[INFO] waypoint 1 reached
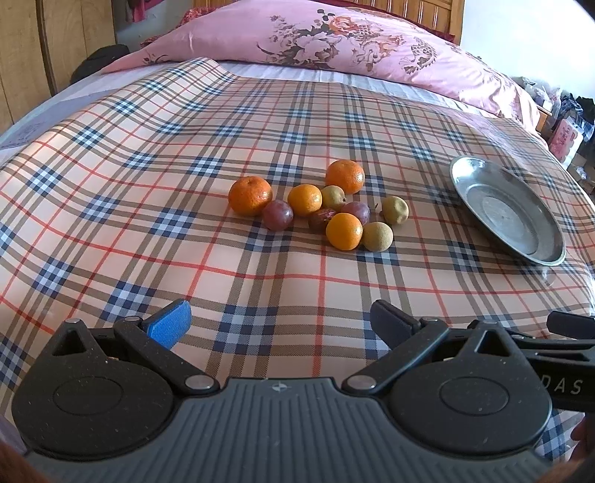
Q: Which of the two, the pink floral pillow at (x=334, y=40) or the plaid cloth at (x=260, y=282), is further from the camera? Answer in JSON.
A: {"estimate": "pink floral pillow"}
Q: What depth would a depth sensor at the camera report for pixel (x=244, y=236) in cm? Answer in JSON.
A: {"estimate_cm": 25.4}
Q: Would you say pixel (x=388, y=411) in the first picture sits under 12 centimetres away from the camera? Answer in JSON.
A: {"estimate": true}
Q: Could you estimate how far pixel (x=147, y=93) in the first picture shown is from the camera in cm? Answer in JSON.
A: {"estimate_cm": 41.7}
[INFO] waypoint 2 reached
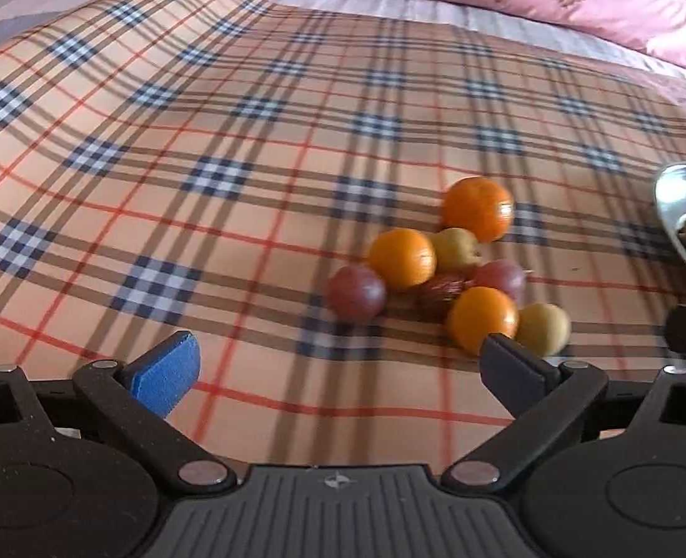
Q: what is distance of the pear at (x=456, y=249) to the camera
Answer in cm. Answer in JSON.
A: {"estimate_cm": 23.9}
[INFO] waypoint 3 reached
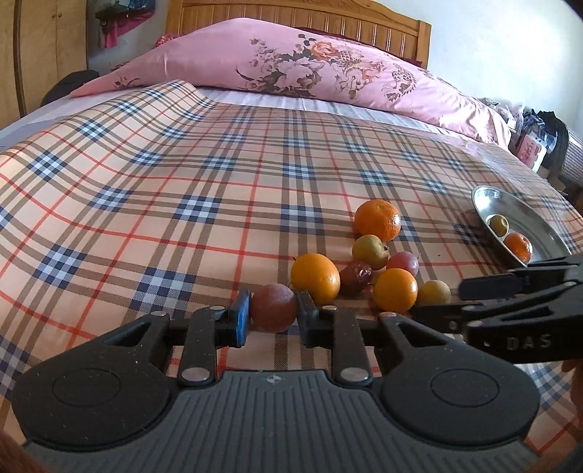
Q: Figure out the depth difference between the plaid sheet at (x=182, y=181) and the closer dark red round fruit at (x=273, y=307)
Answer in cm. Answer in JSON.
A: {"estimate_cm": 15.4}
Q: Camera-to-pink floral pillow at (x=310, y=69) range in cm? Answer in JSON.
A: {"estimate_cm": 67.5}
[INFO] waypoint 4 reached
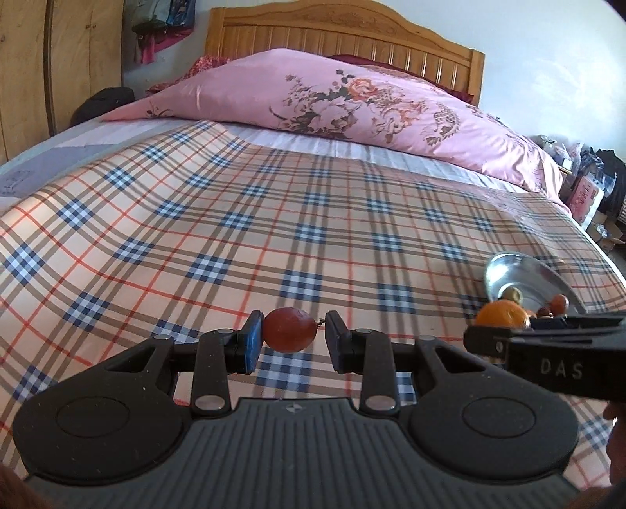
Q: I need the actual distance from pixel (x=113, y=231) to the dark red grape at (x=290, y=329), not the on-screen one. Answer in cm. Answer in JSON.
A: {"estimate_cm": 28.6}
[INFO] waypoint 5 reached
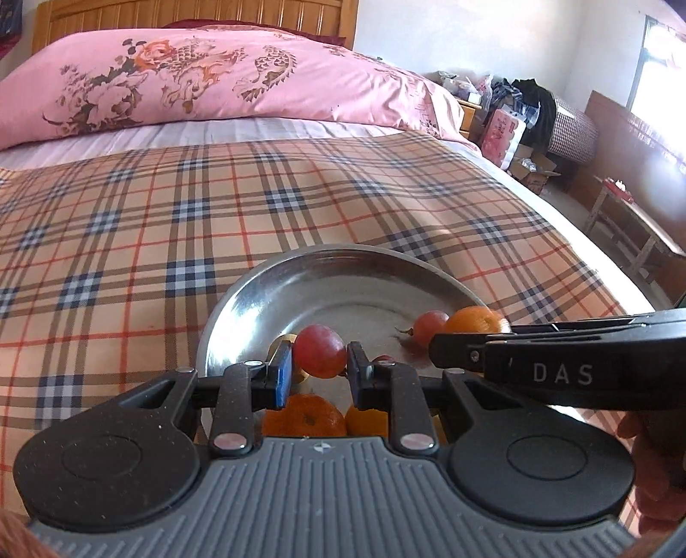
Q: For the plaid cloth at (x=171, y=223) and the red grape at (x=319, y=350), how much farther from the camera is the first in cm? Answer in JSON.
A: {"estimate_cm": 13.8}
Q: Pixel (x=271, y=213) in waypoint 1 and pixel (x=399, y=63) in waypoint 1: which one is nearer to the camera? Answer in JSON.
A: {"estimate": "pixel (x=271, y=213) in waypoint 1"}
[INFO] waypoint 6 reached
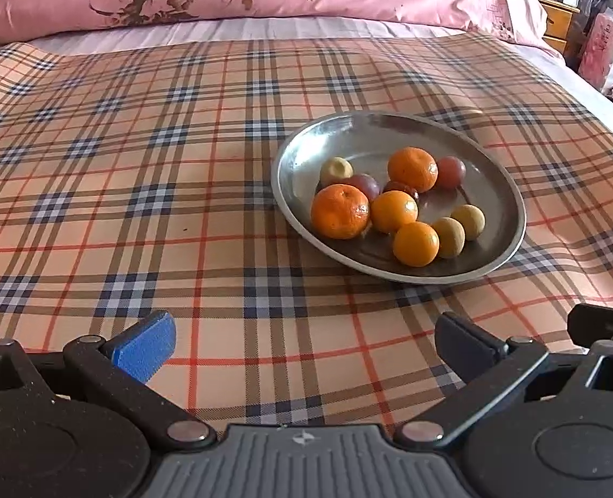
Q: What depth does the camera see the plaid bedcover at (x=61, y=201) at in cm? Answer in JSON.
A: {"estimate_cm": 31.5}
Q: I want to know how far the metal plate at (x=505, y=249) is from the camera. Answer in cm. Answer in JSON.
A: {"estimate_cm": 26.5}
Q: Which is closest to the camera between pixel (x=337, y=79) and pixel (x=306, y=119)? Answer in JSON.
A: {"estimate": "pixel (x=306, y=119)"}
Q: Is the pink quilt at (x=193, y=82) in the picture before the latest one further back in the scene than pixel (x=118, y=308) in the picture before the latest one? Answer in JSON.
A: {"estimate": true}
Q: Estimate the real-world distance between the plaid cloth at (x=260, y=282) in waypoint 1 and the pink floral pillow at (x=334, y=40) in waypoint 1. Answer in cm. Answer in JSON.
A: {"estimate_cm": 78.5}
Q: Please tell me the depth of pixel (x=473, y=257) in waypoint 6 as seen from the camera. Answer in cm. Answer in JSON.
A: {"estimate_cm": 28.2}
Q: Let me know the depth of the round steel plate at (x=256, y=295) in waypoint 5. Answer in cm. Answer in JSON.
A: {"estimate_cm": 20.5}
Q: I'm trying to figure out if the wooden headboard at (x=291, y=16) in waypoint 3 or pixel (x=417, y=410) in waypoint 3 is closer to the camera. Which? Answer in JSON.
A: {"estimate": "pixel (x=417, y=410) in waypoint 3"}
